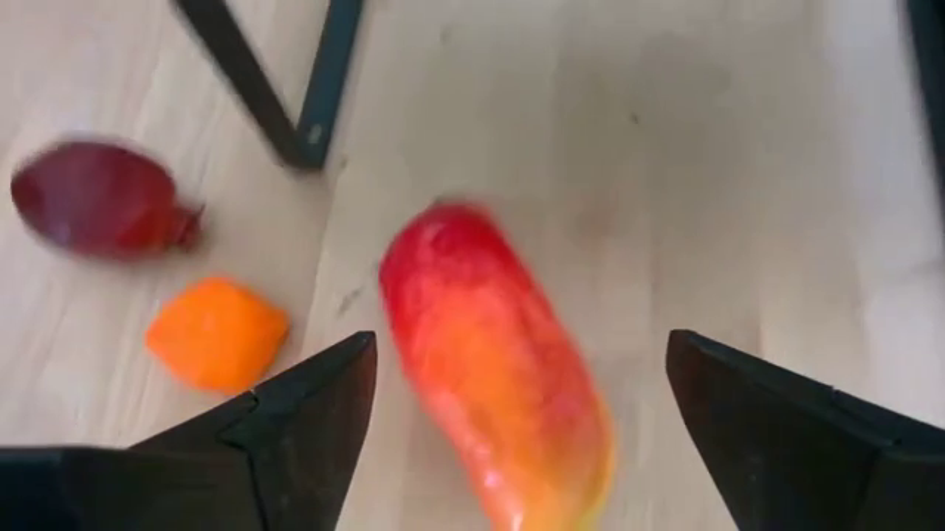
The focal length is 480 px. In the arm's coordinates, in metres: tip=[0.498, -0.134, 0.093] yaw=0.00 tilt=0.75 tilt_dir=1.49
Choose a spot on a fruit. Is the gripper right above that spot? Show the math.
Fruit: at (495, 368)
Where the gripper would land: (503, 372)
Gap right in the image ≈ -0.002 m
Gap up in the image ≈ 0.002 m
Image right, in the arm's axes = (cos(yaw), sin(yaw)) = (cos(0.00), sin(0.00)) = (1.000, 0.000)
Image up, in the arm's axes = (-sin(yaw), cos(yaw)) = (0.000, 1.000)
Move = gap right × image right + gap up × image up = -0.002 × (1.000, 0.000) + 0.002 × (0.000, 1.000) = (-0.002, 0.002) m
Target = tip + move = (0.498, -0.134) + (-0.002, 0.002) = (0.496, -0.132) m
Length of the move = √((-0.002)² + 0.002²) = 0.003 m
Lined up (within 0.02 m)? 0.003 < 0.02, so yes
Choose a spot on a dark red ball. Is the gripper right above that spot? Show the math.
Dark red ball: at (101, 198)
Where the gripper would land: (503, 372)
Gap right in the image ≈ -0.134 m
Gap up in the image ≈ 0.058 m
Image right, in the arm's axes = (cos(yaw), sin(yaw)) = (cos(0.00), sin(0.00)) = (1.000, 0.000)
Image up, in the arm's axes = (-sin(yaw), cos(yaw)) = (0.000, 1.000)
Move = gap right × image right + gap up × image up = -0.134 × (1.000, 0.000) + 0.058 × (0.000, 1.000) = (-0.134, 0.058) m
Target = tip + move = (0.498, -0.134) + (-0.134, 0.058) = (0.364, -0.076) m
Length of the move = √((-0.134)² + 0.058²) = 0.146 m
Lined up (within 0.02 m)? 0.146 ≥ 0.02, so no
